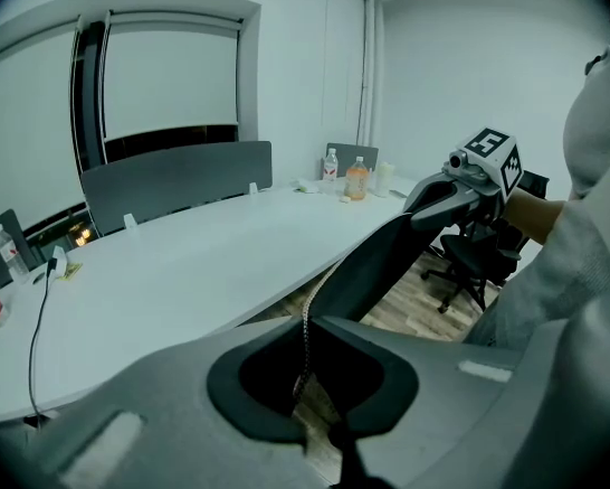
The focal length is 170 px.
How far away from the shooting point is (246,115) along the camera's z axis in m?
0.726

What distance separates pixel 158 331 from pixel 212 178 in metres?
0.602

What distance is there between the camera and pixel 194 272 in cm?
32.8

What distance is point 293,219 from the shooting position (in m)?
0.561

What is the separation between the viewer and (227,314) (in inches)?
10.08

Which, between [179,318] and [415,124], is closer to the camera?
[179,318]

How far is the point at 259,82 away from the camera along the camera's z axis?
58.7 cm

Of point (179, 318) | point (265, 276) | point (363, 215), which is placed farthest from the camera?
point (363, 215)

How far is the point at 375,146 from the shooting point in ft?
4.717

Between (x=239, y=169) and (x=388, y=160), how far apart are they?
148.1 centimetres

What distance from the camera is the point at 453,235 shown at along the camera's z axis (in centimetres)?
116.8

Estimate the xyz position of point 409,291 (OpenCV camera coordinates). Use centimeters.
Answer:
(87.5, 40.1, 127.1)

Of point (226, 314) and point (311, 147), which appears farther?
point (311, 147)

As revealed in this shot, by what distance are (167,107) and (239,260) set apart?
0.832m

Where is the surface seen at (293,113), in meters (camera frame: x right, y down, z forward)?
(-0.064, -0.742, 0.801)

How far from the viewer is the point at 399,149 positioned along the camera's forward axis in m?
1.368

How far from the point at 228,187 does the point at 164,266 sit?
1.537 feet

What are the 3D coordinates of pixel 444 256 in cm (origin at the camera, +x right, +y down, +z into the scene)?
(160.7, 16.0, 163.8)

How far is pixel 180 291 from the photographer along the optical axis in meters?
0.282

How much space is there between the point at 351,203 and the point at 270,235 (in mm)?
437

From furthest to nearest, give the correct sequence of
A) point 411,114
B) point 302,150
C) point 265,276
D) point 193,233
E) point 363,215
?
1. point 411,114
2. point 302,150
3. point 363,215
4. point 193,233
5. point 265,276

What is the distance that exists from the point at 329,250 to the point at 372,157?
1.386 meters
